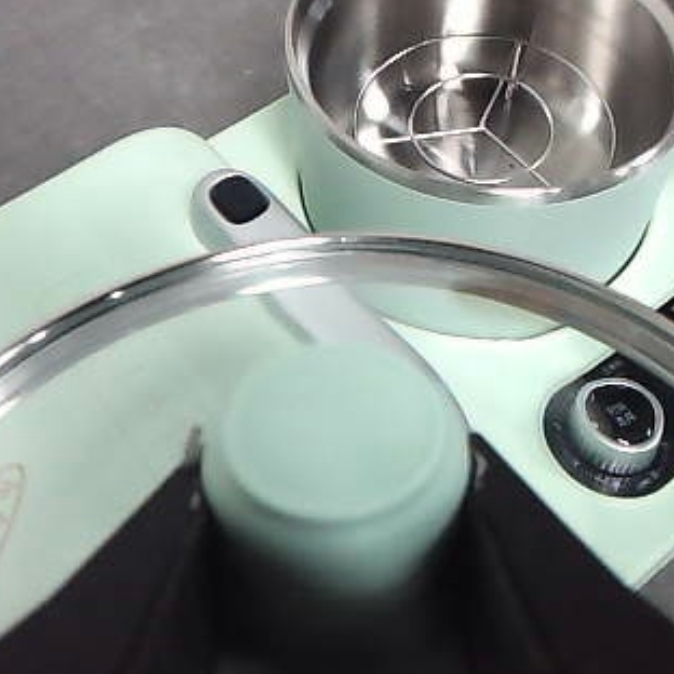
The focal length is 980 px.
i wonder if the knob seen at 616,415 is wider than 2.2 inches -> no
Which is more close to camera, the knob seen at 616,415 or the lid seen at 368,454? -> the lid
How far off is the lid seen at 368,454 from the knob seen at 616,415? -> 26.6 centimeters
